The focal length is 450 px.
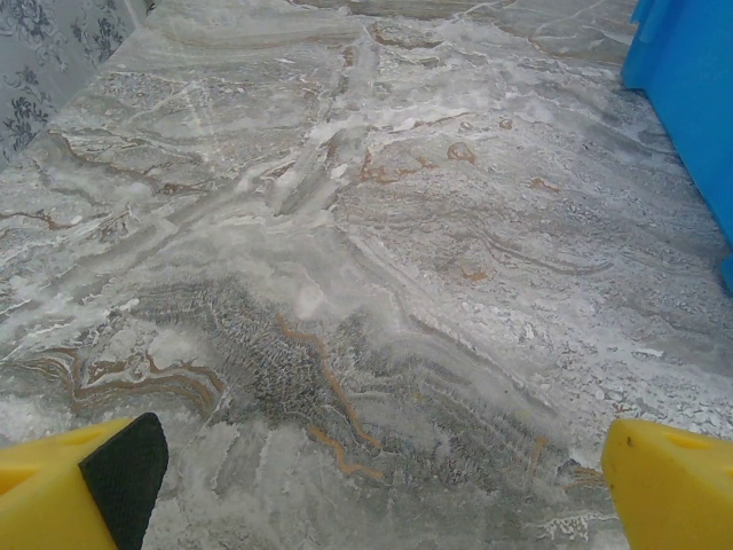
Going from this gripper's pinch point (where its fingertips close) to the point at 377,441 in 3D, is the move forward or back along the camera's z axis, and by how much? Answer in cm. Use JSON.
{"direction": "forward", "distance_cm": 5.1}

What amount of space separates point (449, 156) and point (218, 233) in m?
0.116

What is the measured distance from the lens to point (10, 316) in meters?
0.180

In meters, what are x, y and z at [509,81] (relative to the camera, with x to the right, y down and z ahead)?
(0.079, -0.112, 0.259)

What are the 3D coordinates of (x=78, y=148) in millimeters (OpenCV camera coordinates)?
(-160, -70, 243)

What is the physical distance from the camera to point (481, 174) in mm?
214

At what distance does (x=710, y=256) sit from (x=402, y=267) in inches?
4.90

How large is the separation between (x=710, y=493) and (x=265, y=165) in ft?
0.691

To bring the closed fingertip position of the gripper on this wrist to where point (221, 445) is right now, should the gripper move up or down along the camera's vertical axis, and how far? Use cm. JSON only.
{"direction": "down", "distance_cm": 2.0}

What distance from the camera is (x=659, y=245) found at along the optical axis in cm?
18.4

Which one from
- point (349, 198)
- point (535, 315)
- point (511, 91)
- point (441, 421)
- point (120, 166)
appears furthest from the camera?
point (511, 91)

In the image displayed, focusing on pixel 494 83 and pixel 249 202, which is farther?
pixel 494 83

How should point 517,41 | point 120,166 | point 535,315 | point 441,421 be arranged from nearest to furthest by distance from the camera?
point 441,421
point 535,315
point 120,166
point 517,41

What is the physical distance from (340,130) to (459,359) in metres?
0.142

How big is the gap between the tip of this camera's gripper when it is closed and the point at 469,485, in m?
0.058

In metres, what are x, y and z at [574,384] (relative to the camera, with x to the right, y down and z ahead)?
(0.069, 0.037, 0.151)

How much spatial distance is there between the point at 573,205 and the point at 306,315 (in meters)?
0.127

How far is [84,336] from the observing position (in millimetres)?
172

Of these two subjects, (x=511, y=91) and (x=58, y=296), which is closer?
(x=58, y=296)

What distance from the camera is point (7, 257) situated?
198mm

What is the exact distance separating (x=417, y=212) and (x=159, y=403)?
0.418ft

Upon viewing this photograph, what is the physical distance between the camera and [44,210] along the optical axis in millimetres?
215

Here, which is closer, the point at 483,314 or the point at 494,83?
the point at 483,314

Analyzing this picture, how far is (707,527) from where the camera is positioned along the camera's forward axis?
6.5cm

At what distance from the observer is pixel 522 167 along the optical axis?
215 mm

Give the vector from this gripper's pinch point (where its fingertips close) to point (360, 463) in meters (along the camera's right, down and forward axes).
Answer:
(-0.005, 0.024, 0.047)

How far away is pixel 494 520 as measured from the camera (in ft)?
0.423
